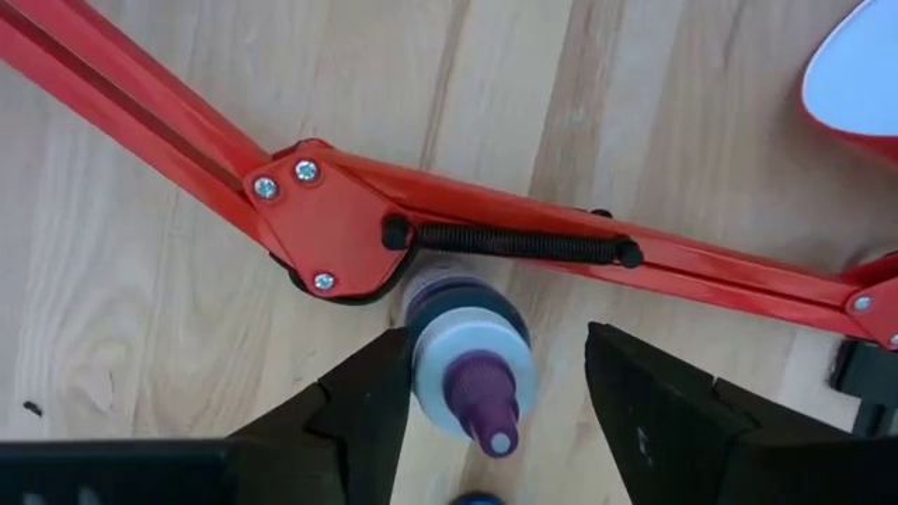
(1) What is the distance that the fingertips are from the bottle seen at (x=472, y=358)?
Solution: The bottle seen at (x=472, y=358) sits 10 millimeters from the gripper's fingertips.
